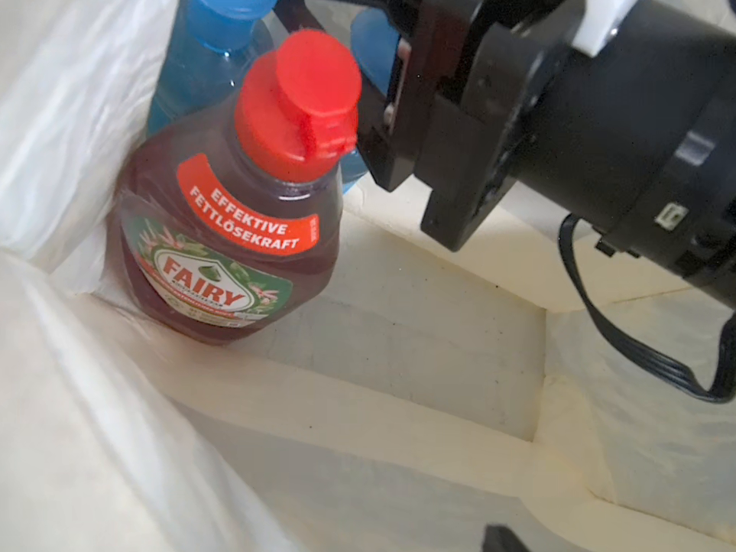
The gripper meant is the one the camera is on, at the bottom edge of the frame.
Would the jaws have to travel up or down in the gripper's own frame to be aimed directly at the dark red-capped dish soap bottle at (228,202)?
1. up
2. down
1
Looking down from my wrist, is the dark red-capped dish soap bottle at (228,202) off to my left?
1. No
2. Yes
2
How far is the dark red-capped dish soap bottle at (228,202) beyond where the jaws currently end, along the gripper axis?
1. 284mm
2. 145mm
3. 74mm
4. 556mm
3
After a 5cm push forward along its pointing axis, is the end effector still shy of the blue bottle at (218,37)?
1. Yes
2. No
1
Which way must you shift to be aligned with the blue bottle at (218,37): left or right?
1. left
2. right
1
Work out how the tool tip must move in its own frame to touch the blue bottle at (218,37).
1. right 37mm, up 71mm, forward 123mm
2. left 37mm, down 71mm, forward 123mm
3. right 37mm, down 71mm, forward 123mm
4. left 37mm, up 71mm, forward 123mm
4
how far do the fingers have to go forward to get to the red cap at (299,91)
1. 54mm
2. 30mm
1
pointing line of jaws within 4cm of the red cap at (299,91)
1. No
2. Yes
1
